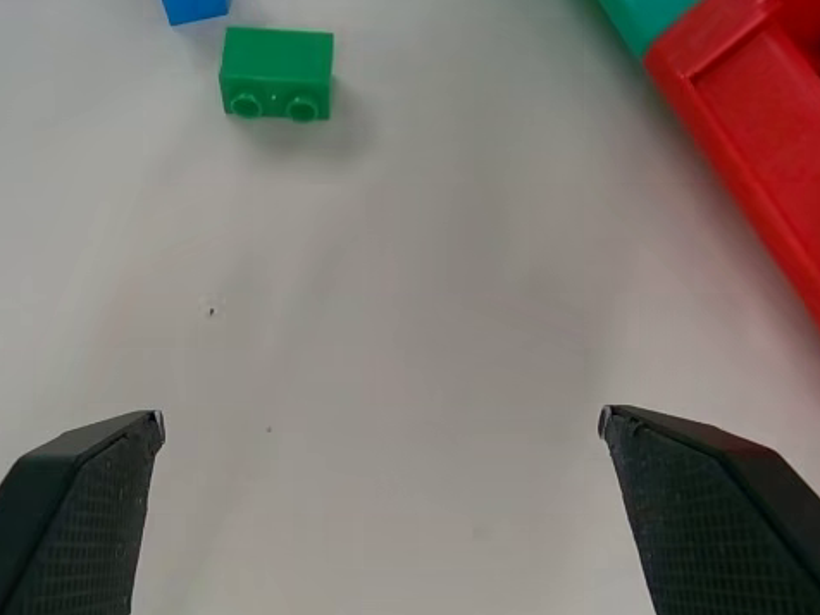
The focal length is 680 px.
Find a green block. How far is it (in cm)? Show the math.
Location: (278, 73)
Opposite edges: (221, 71), (331, 78)
Apparent span = √((331 - 221)² + (78 - 71)²) = 110 px
Physical span ≈ 3.0 cm
Depth = focal length × physical span / apparent span = 680 × 3.0 / 110 = 18.5 cm
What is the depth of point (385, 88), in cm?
21.6
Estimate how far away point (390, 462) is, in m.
0.174
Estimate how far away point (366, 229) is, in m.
0.200
